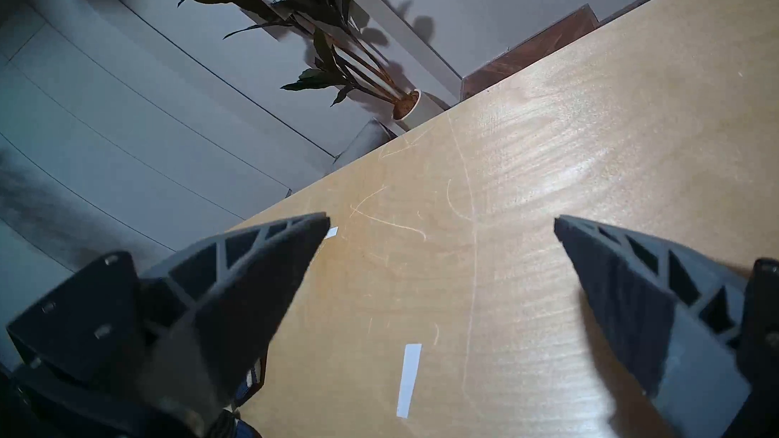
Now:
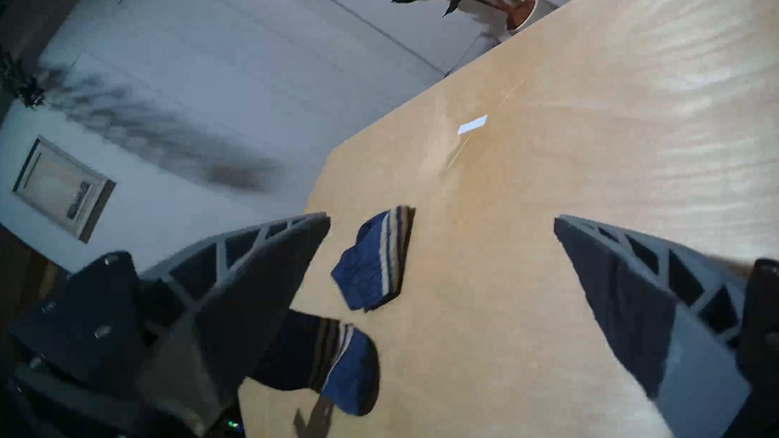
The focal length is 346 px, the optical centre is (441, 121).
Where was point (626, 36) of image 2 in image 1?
[430, 168]
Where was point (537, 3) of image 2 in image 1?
[421, 95]
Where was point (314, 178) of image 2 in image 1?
hidden
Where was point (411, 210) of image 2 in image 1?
hidden
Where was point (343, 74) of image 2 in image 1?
[226, 156]
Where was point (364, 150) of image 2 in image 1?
hidden
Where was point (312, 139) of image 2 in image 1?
[187, 226]
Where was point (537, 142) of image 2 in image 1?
[365, 253]
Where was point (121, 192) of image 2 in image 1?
out of view
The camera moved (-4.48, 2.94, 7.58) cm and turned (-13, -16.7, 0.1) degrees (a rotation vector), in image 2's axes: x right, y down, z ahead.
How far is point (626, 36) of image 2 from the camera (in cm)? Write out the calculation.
Same point in image 1: (430, 168)
Lens distortion: too large to triangulate
Depth ≈ 22.5 cm
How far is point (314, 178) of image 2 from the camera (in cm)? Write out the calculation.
Same point in image 1: hidden, so can't triangulate
Depth ≈ 243.1 cm
